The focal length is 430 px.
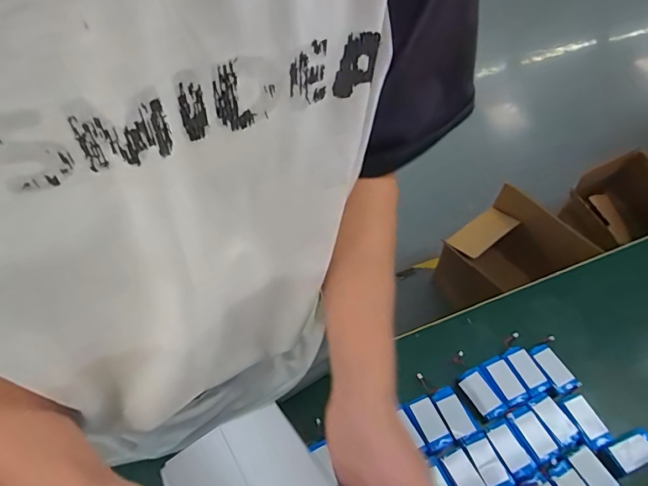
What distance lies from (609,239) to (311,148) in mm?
1213

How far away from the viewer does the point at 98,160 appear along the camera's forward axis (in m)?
0.190

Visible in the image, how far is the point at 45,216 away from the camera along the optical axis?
19.5cm

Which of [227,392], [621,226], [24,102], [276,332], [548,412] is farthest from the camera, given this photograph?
[621,226]

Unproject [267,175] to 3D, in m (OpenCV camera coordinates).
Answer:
(-0.035, -0.041, 0.263)

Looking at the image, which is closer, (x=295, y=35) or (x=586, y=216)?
(x=295, y=35)

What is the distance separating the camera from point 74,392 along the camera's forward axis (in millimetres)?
299

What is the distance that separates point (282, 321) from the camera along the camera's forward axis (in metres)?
0.374

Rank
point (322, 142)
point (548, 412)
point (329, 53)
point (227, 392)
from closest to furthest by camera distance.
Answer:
1. point (329, 53)
2. point (322, 142)
3. point (227, 392)
4. point (548, 412)

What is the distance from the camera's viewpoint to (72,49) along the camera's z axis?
0.519 feet

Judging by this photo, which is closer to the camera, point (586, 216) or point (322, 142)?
point (322, 142)

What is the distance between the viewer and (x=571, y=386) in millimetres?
584

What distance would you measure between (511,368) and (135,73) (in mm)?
600

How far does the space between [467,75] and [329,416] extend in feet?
1.021

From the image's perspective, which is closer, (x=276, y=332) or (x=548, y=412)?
(x=276, y=332)

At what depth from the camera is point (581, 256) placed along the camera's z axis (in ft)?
3.521

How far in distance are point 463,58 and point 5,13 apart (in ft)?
1.055

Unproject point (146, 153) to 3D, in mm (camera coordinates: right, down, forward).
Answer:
(-78, -39, 190)

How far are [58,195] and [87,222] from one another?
2.0cm

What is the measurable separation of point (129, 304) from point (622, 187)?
1.495 metres

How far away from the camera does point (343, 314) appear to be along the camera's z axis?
349 millimetres

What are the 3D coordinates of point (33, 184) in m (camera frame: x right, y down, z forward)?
(-0.124, -0.025, 0.184)

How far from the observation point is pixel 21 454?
0.876ft
